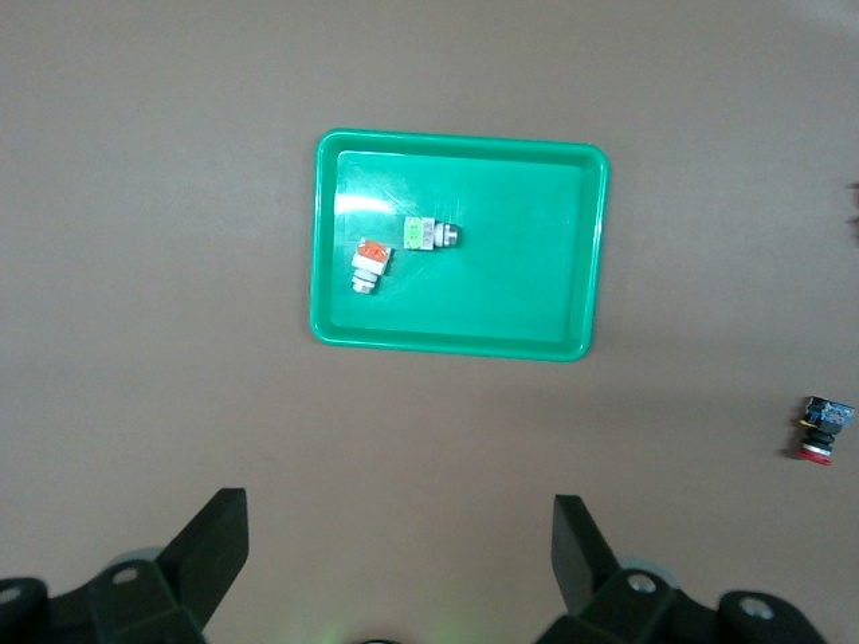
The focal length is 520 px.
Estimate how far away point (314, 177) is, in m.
0.625
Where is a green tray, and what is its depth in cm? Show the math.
Pixel: (537, 269)
Edges: (312, 236), (600, 254)
Apparent size = √((600 - 312)² + (254 - 236)²) = 289 px
Physical size ≈ 33.9 cm
Depth = focal length × physical size / apparent size = 520 × 33.9 / 289 = 61.0 cm
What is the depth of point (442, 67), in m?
0.604
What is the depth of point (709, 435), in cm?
65.8
